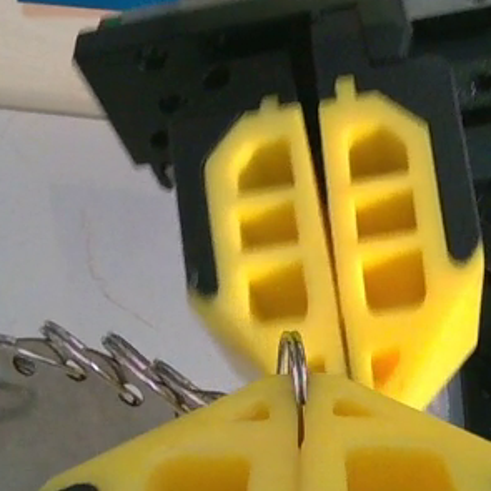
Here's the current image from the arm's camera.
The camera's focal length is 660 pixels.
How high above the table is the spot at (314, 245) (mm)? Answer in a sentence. Relative to the table, the height of the spot at (314, 245) is 290 mm.
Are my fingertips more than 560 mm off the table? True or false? False.
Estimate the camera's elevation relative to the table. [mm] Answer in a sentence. The camera is 361 mm above the table.
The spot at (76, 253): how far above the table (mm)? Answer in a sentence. Relative to the table, the height of the spot at (76, 253) is 0 mm.
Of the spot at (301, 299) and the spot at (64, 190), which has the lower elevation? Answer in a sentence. Of the spot at (301, 299) and the spot at (64, 190), the spot at (64, 190) is lower.
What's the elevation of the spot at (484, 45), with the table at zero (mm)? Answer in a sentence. Measured up from the table, the spot at (484, 45) is at 311 mm.
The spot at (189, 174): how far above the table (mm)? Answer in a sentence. Measured up from the table, the spot at (189, 174) is at 295 mm.
